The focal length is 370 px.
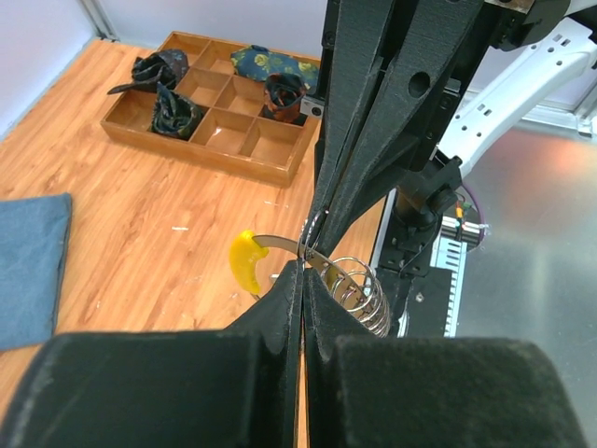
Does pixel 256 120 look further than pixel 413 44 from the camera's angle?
Yes

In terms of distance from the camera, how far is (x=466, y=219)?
55.8cm

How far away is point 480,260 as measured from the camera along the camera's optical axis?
53.2 centimetres

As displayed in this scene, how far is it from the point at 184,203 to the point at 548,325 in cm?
56.3

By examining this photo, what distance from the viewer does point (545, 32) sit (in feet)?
0.839

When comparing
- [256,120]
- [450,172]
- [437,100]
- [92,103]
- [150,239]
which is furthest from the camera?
[92,103]

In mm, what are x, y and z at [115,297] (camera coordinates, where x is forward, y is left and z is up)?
(522, 273, -101)

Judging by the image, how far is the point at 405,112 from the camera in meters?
0.144

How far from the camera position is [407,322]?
49.1 centimetres

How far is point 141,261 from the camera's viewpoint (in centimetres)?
54.7

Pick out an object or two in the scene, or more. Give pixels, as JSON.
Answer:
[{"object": "thin grey keyring", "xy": [307, 231]}]

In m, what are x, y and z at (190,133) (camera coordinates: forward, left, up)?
(0.606, 0.189, 0.156)

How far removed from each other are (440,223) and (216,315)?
353 millimetres

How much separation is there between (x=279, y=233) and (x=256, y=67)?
0.306 meters

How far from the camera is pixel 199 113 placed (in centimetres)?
61.4

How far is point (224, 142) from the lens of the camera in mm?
648

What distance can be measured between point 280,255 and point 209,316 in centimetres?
13.3

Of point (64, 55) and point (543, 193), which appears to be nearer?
point (543, 193)
